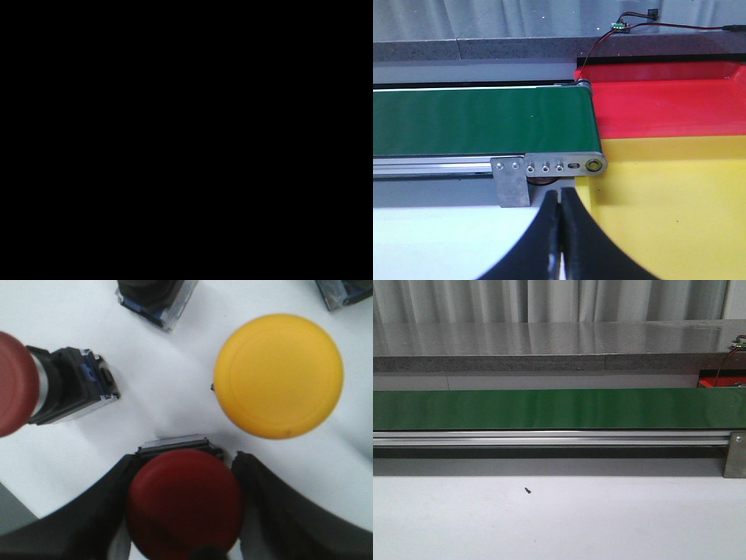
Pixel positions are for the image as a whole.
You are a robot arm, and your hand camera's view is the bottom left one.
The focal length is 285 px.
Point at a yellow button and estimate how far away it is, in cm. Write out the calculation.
Position in the image: (279, 376)
Edges: (213, 376), (343, 376)
Span in pixels = 343 - 213 = 130 px
Actual span ≈ 3.8 cm
Distance = focal length * actual span / span in pixels = 285 * 3.8 / 130 = 8.3 cm
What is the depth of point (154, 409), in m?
0.168
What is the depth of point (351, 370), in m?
0.154
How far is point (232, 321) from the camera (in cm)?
16.0
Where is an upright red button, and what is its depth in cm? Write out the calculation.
Position in the image: (183, 505)
Edges: (127, 504), (242, 504)
Span in pixels = 242 - 127 = 115 px
Actual span ≈ 3.8 cm
Distance = focal length * actual span / span in pixels = 285 * 3.8 / 115 = 9.4 cm
